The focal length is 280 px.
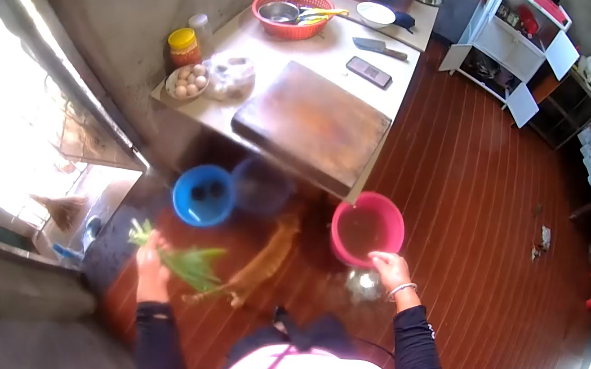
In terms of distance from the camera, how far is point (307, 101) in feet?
2.629

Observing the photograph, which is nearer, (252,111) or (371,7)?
(252,111)

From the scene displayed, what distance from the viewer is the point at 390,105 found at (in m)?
0.874

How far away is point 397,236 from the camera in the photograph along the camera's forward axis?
112.9 centimetres

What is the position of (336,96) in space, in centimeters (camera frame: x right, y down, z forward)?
(13.0, -27.0, 81.9)

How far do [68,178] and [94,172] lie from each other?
0.776ft

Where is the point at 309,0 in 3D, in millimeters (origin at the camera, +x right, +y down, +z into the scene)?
(82, -831, 1046)

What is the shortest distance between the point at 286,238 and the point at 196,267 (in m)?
0.673

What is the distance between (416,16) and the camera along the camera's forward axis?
1.080m

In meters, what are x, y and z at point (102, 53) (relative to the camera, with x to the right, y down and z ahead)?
(-0.595, -0.416, 0.635)

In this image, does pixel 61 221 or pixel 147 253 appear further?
pixel 61 221

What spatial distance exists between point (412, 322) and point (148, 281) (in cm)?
46.0

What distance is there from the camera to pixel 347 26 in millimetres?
1034

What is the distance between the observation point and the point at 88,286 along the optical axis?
1.131 meters

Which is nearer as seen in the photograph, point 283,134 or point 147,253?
point 147,253

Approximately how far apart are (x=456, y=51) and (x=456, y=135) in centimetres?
65.0

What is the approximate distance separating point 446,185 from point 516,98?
3.791 feet

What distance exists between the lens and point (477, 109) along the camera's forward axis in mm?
1855

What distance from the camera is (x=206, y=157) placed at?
1.403 m

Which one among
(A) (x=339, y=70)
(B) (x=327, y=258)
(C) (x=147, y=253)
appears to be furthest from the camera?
(B) (x=327, y=258)

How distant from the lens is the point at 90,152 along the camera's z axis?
66.09 inches

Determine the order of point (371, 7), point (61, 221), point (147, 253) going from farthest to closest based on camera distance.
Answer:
point (61, 221) > point (371, 7) > point (147, 253)

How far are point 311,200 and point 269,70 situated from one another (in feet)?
2.086
